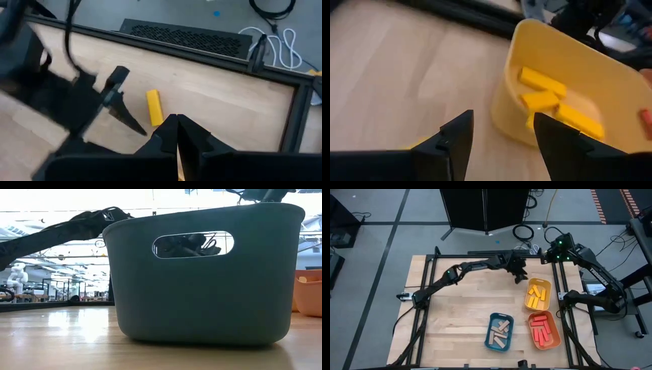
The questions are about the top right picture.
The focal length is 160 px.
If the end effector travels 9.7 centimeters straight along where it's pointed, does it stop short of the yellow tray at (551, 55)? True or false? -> True.
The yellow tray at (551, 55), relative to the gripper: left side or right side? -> right
